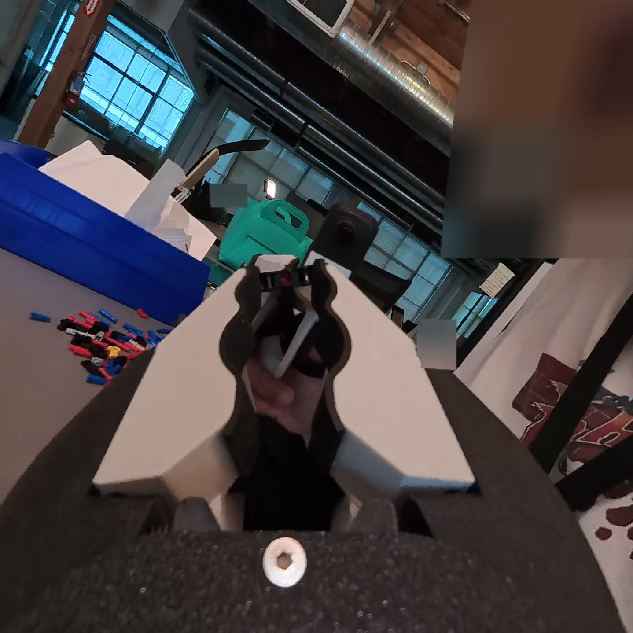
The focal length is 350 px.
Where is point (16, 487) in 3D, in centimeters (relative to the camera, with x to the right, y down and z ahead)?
(-5.4, 3.1, 6.0)

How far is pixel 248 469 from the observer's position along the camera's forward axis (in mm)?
76

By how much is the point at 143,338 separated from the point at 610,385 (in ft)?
1.317

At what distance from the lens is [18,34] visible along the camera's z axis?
160.68 inches

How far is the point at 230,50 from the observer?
4.896 meters

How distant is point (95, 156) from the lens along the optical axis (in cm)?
54.3

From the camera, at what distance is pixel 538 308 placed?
0.316m

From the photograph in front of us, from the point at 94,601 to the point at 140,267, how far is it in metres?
0.447

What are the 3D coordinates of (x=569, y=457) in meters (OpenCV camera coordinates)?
(0.145, 0.082, 0.218)

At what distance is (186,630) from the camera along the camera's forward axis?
0.042 m

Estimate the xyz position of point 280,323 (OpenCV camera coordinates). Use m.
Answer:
(-0.023, 0.005, 0.212)

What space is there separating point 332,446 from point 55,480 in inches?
2.08

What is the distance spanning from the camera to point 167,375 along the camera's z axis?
0.276 ft

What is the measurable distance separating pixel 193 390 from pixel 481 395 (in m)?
0.278

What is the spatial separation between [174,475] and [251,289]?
0.070m

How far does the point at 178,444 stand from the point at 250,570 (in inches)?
1.13

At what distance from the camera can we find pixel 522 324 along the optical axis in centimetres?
31.8

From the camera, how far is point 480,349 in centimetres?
37.8
